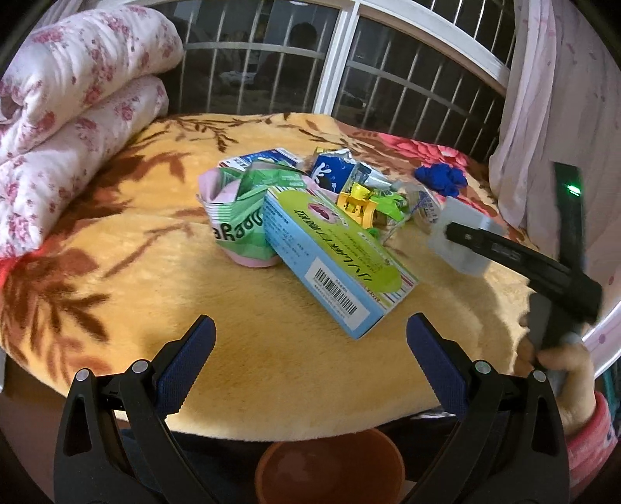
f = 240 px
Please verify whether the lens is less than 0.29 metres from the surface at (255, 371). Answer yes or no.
yes
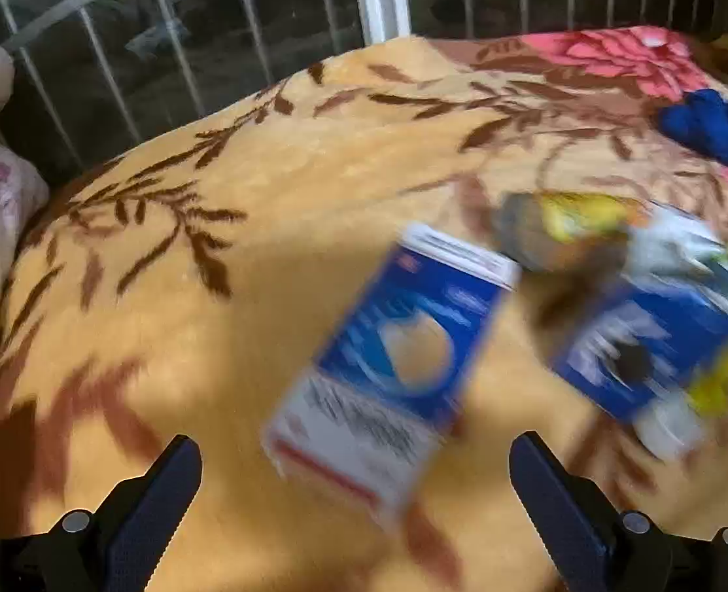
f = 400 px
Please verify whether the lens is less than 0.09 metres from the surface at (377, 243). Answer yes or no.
no
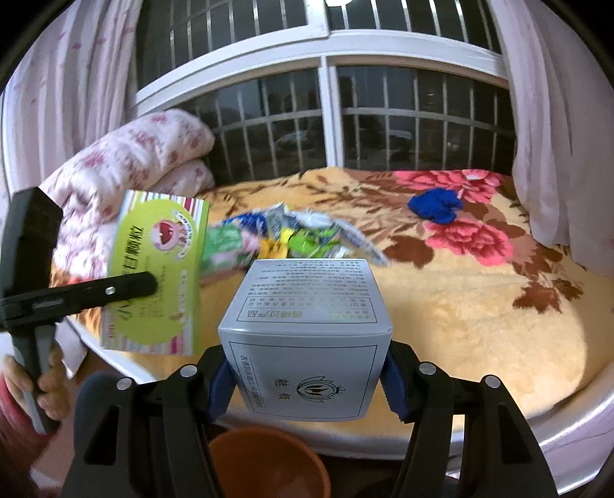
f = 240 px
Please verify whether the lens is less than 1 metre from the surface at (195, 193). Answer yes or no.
yes
